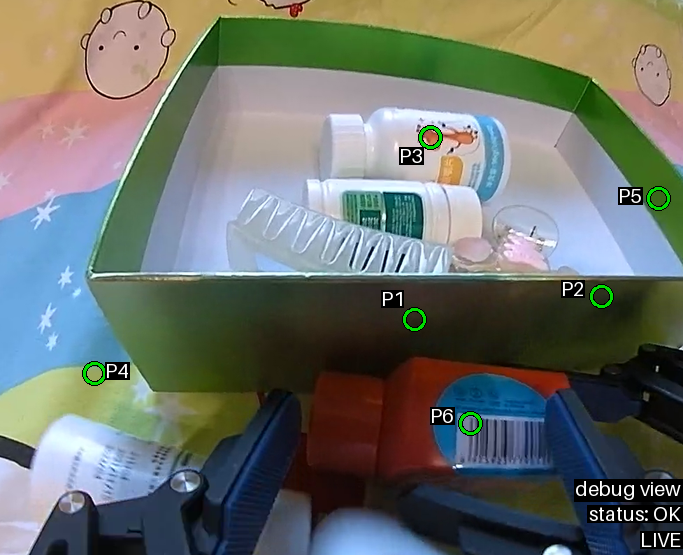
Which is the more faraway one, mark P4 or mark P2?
mark P4
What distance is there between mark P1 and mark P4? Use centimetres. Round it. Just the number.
13
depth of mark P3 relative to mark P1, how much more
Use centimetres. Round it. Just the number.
7
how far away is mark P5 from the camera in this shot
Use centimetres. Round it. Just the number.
21
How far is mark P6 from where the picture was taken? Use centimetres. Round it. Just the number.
11
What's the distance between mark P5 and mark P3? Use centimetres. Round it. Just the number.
15
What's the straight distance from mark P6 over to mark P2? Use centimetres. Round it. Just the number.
7
